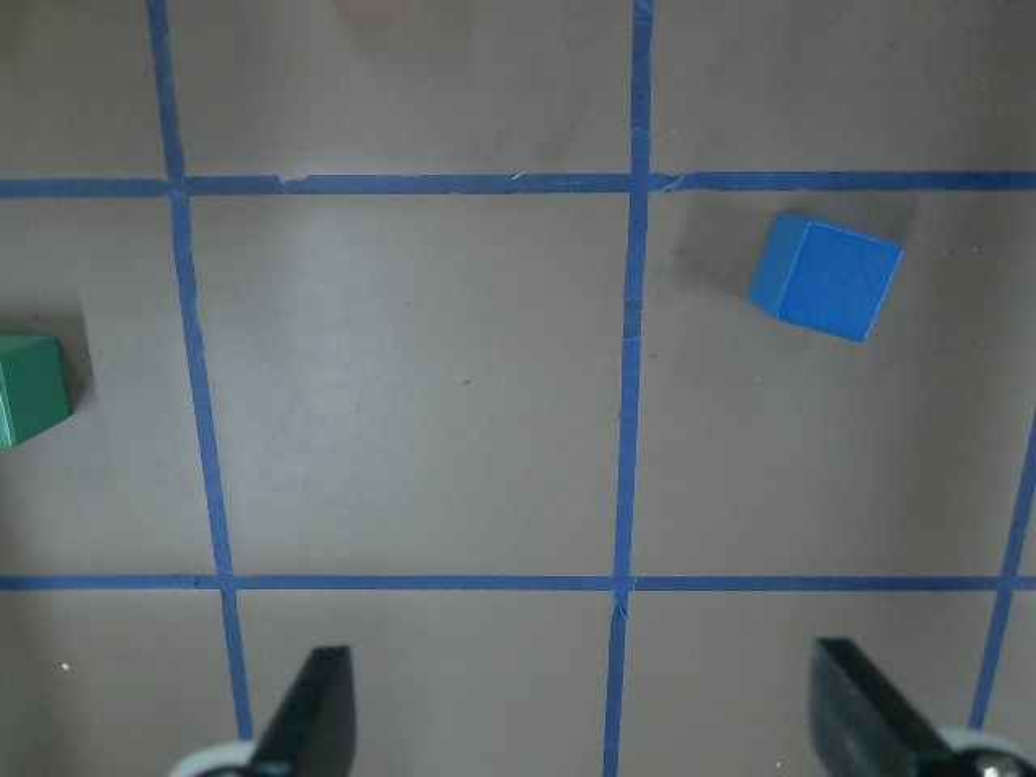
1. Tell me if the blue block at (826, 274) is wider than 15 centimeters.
No.
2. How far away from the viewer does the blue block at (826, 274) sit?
35.7 centimeters.
